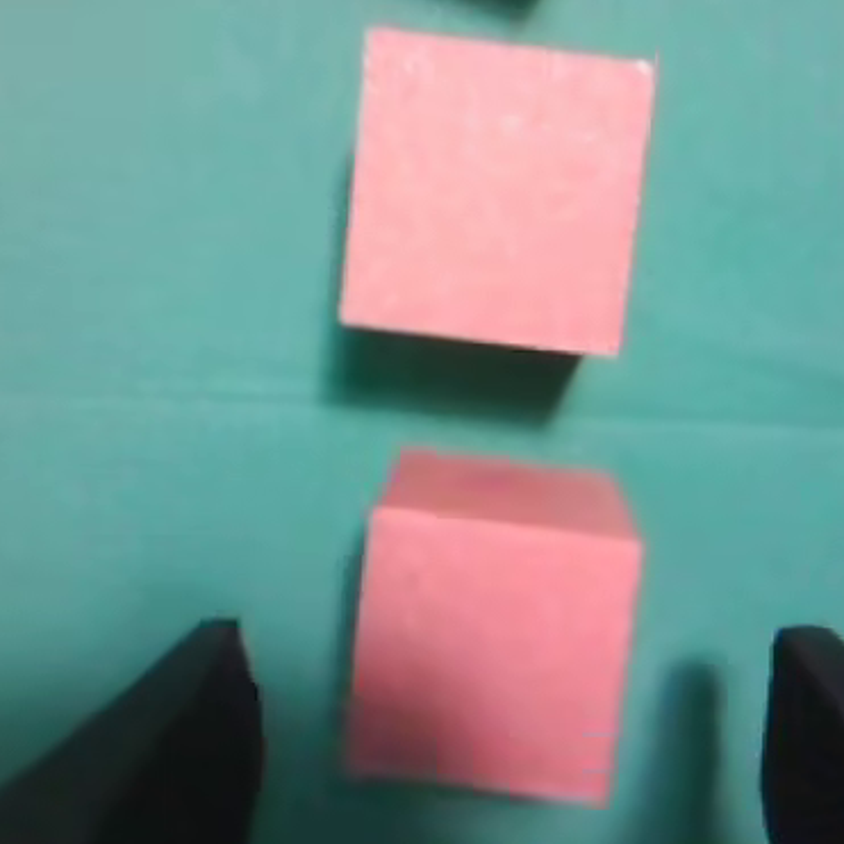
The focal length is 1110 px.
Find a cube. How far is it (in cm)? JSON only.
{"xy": [501, 567], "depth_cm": 12.1}
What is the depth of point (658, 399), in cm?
15.0
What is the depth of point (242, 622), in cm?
15.4
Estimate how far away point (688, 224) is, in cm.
14.7
